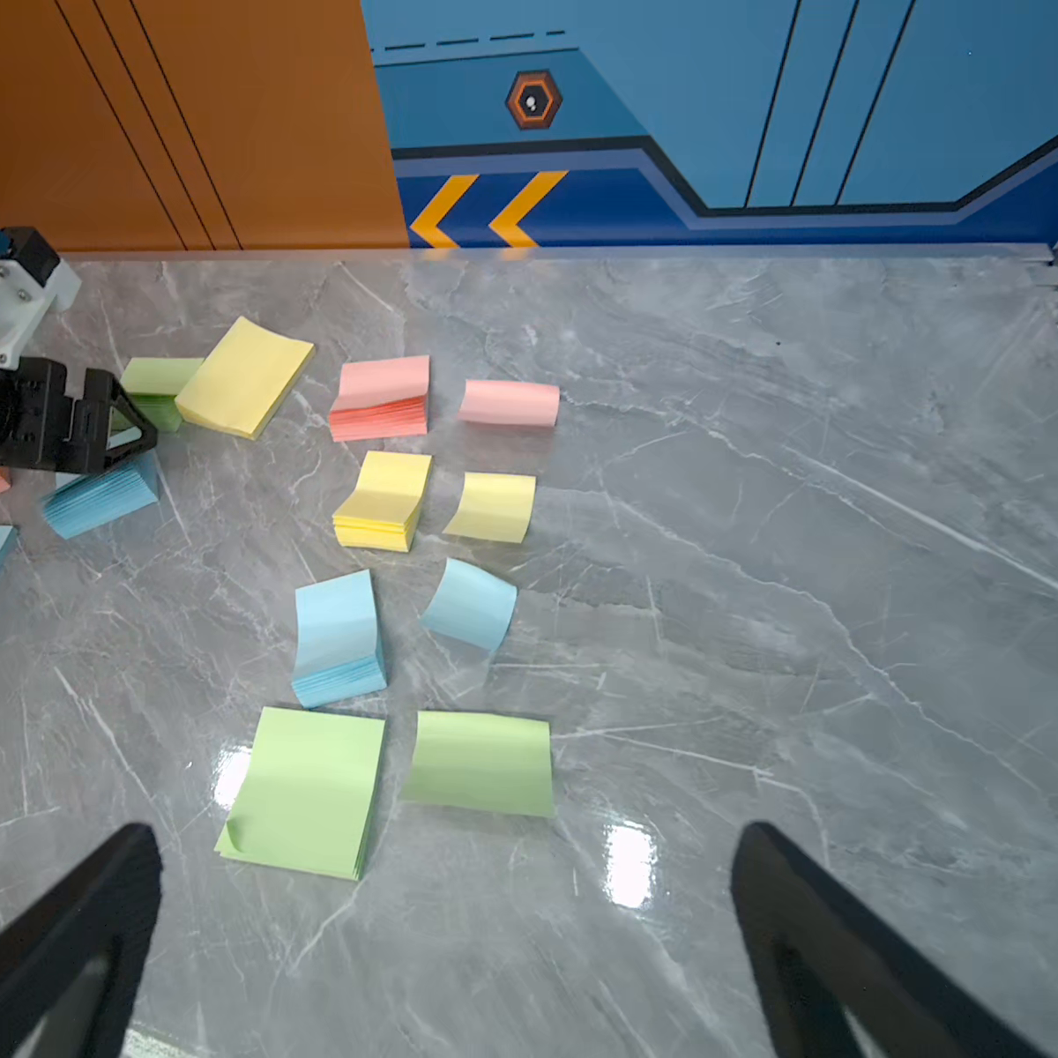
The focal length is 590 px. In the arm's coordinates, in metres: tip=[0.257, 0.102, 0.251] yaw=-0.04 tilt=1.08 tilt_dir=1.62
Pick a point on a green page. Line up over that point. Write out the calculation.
Green page: pixel (485, 758)
Spot straight below the gripper: (526, 925)
Offset right in the picture ≈ -0.018 m
Offset up in the picture ≈ 0.074 m
Picture right, in the arm's axes = (cos(yaw), sin(yaw)) = (cos(-0.04), sin(-0.04)) = (0.999, -0.040)
Picture up, in the arm's axes = (-sin(yaw), cos(yaw)) = (0.040, 0.999)
Move = offset right × picture right + offset up × picture up = -0.018 × (0.999, -0.040) + 0.074 × (0.040, 0.999) = (-0.015, 0.075) m
Target = tip + move = (0.257, 0.102) + (-0.015, 0.075) = (0.242, 0.177) m
Length of the move = √((-0.015)² + 0.075²) = 0.076 m
Lined up before the move (within 0.02 m)? 0.076 ≥ 0.02, so no
